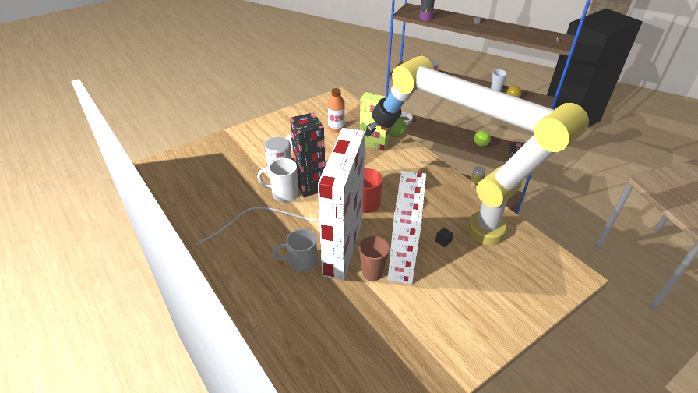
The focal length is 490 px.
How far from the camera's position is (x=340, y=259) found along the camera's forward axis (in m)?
1.111

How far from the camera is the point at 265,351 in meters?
1.025

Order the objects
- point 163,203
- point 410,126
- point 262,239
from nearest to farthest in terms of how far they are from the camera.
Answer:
point 262,239 < point 163,203 < point 410,126

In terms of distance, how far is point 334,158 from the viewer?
1.029m

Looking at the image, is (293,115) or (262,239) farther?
(293,115)

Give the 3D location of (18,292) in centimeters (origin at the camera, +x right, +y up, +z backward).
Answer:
(-153.0, -44.2, -225.7)

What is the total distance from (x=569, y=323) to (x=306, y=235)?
1.517 metres

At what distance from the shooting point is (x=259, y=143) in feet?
5.121

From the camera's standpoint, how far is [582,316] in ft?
7.166

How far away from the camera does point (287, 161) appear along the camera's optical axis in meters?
1.349

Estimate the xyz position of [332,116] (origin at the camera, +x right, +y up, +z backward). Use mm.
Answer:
(-54, 257, -1568)

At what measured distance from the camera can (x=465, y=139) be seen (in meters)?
2.611

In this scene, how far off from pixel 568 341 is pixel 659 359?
1.192ft

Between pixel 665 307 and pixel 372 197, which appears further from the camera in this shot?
pixel 665 307

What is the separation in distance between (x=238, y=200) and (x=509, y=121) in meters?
0.747

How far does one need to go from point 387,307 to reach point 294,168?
475mm

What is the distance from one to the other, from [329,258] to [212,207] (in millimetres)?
416

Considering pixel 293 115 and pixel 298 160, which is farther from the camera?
pixel 293 115

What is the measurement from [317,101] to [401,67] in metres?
0.591

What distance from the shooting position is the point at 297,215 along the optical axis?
4.311 ft

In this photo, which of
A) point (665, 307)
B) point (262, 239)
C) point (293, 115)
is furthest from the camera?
point (665, 307)

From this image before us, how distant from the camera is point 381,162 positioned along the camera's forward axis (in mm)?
1493

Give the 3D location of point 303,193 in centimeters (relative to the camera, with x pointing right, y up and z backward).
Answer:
(-12.8, 0.8, -136.5)
